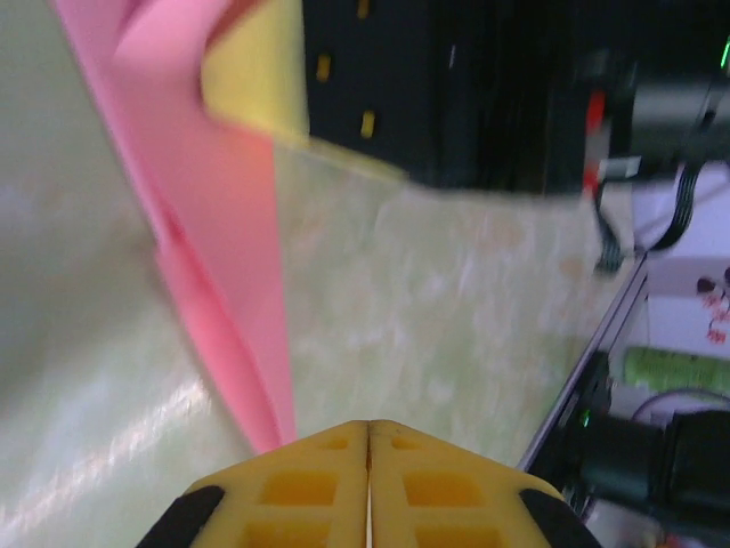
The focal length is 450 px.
Pick the nearer of the spot at pixel [443, 86] and the spot at pixel [695, 241].

the spot at pixel [443, 86]

What distance is there between the spot at pixel [443, 86] and the spot at pixel [670, 148]?

approximately 66 mm

Could you check which is nearer to the camera, the spot at pixel [538, 249] or the spot at pixel [99, 417]?

the spot at pixel [99, 417]

From where this photo was taken, how far away is the spot at pixel [305, 89]?

approximately 105 mm

